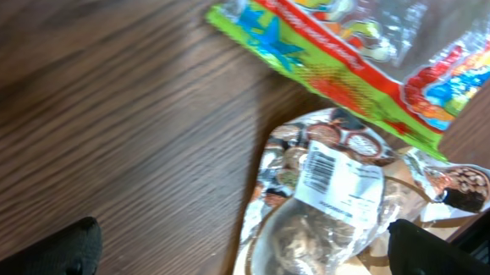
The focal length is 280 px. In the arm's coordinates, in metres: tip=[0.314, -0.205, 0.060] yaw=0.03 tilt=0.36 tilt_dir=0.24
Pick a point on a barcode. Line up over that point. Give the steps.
Barcode: pixel (319, 167)
Going straight down, the gripper lands at: (198, 151)
Gap right in the picture: about 0.067 m
Gap up in the picture: about -0.010 m
Picture right, in the arm's axes = (cos(yaw), sin(yaw)) = (cos(0.03), sin(0.03)) = (1.000, 0.030)
Picture up, in the arm's axes = (-sin(yaw), cos(yaw)) = (-0.030, 1.000)
Move = gap right * picture right + gap up * picture up = 0.067 * (1.000, 0.030) + (-0.010) * (-0.030, 1.000) = (0.067, -0.008) m
Goal = tip + move = (0.314, -0.205) + (0.067, -0.008) = (0.381, -0.213) m
Distance to move = sqrt(0.067^2 + (-0.008)^2) = 0.067 m
Lined up before moving (within 0.02 m)? 0.067 >= 0.02, so no
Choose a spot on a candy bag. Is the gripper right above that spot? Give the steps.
Candy bag: pixel (396, 47)
Going straight down, the gripper lands at: (198, 151)
Gap right in the picture: about 0.076 m
Gap up in the picture: about 0.060 m
Picture right, in the arm's axes = (cos(yaw), sin(yaw)) = (cos(0.03), sin(0.03)) = (1.000, 0.030)
Picture up, in the arm's axes = (-sin(yaw), cos(yaw)) = (-0.030, 1.000)
Move = gap right * picture right + gap up * picture up = 0.076 * (1.000, 0.030) + 0.060 * (-0.030, 1.000) = (0.074, 0.062) m
Goal = tip + move = (0.314, -0.205) + (0.074, 0.062) = (0.388, -0.143) m
Distance to move = sqrt(0.074^2 + 0.062^2) = 0.097 m
Lined up (within 0.02 m)? 0.097 >= 0.02, so no
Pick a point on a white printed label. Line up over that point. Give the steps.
White printed label: pixel (339, 187)
Going straight down, the gripper lands at: (198, 151)
Gap right in the picture: about 0.074 m
Gap up in the picture: about -0.019 m
Picture right, in the arm's axes = (cos(yaw), sin(yaw)) = (cos(0.03), sin(0.03)) = (1.000, 0.030)
Picture up, in the arm's axes = (-sin(yaw), cos(yaw)) = (-0.030, 1.000)
Move = gap right * picture right + gap up * picture up = 0.074 * (1.000, 0.030) + (-0.019) * (-0.030, 1.000) = (0.075, -0.017) m
Goal = tip + move = (0.314, -0.205) + (0.075, -0.017) = (0.389, -0.222) m
Distance to move = sqrt(0.075^2 + (-0.017)^2) = 0.077 m
Lined up before moving (within 0.02 m)? 0.077 >= 0.02, so no
